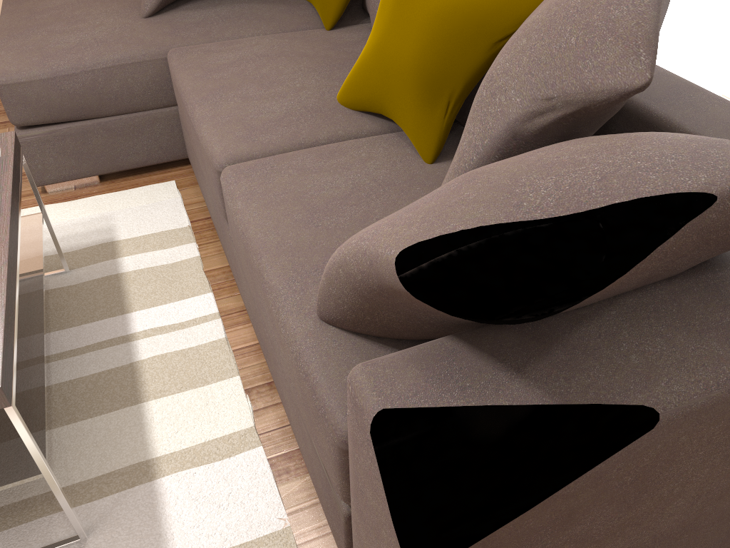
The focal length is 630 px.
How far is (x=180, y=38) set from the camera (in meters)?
2.58

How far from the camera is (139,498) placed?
1.59 meters

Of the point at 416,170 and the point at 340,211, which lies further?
the point at 416,170

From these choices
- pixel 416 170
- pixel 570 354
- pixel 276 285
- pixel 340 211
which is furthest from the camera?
pixel 416 170

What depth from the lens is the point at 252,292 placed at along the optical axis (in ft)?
5.46

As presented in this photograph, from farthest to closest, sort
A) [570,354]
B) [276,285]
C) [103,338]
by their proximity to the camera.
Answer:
[103,338], [276,285], [570,354]

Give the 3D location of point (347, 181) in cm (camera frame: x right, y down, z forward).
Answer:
(-5, -25, 168)

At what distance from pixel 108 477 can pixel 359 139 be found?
1.17m

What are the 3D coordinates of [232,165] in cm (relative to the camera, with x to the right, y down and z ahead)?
(-38, -31, 180)

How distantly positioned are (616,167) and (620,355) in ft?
0.91

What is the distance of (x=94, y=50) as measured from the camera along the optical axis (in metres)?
2.50

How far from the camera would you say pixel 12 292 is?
55.7 inches

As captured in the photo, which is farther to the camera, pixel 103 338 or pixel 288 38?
pixel 288 38

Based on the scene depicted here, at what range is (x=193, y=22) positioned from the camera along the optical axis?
8.82 feet

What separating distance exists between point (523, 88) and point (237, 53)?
1476 mm

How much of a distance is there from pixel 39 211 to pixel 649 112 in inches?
90.3

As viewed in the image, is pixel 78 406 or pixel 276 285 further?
pixel 78 406

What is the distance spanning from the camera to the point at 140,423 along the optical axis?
1773 millimetres

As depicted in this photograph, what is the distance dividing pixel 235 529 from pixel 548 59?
127 centimetres

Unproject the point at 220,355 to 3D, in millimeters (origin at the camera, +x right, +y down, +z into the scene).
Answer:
(-450, 255, 1972)

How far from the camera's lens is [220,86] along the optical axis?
2177mm

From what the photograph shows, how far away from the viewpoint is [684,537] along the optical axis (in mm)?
1220

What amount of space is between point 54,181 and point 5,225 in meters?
1.22
